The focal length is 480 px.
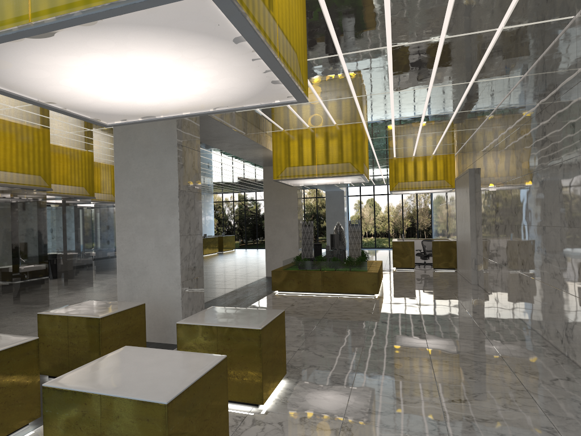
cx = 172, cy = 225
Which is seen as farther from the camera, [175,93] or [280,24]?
[175,93]

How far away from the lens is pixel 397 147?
2190 centimetres

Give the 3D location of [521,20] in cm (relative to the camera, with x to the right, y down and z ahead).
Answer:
(585, -344, 812)

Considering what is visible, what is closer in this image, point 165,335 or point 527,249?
point 165,335

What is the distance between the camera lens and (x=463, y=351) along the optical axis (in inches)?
372

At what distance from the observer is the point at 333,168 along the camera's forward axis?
54.7 feet

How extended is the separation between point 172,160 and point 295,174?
7971 millimetres

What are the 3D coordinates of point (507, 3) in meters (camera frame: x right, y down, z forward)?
(5.17, -3.43, 7.47)

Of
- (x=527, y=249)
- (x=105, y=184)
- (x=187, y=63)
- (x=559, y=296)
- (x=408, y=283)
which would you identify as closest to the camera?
(x=187, y=63)

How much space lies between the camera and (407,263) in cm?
2534

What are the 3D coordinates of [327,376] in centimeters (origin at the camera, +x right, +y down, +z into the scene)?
(259, 253, 815)

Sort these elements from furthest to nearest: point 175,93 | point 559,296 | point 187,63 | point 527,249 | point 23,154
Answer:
point 23,154 > point 527,249 > point 559,296 > point 175,93 > point 187,63

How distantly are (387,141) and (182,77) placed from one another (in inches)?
696

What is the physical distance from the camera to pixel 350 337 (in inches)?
426

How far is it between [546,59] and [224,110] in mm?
7656

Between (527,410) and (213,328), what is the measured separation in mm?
4321

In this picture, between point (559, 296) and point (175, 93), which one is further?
point (559, 296)

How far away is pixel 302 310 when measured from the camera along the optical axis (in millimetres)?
14336

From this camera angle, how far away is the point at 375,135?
18853 millimetres

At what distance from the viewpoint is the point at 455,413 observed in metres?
6.45

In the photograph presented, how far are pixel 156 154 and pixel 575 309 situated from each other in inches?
327

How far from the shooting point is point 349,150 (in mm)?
16459

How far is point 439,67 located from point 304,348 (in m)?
6.76
